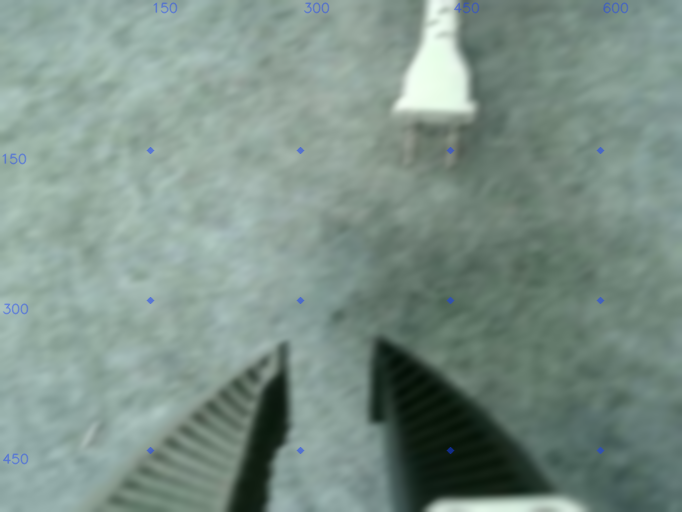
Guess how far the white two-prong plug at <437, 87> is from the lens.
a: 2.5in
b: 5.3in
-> b
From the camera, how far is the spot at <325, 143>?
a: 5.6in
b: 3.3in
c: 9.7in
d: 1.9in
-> a
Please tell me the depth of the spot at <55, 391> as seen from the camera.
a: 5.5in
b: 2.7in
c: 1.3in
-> a
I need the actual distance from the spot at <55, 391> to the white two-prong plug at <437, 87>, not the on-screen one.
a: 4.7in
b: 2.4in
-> a
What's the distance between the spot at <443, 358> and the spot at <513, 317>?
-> 0.8in
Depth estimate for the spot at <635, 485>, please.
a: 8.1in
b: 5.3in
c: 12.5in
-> b
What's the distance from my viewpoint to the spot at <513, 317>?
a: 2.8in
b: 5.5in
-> b
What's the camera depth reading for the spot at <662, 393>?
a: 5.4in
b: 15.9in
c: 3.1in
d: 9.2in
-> a
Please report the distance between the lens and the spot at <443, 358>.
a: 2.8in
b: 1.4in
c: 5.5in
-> c
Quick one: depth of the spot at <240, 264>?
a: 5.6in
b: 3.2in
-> a
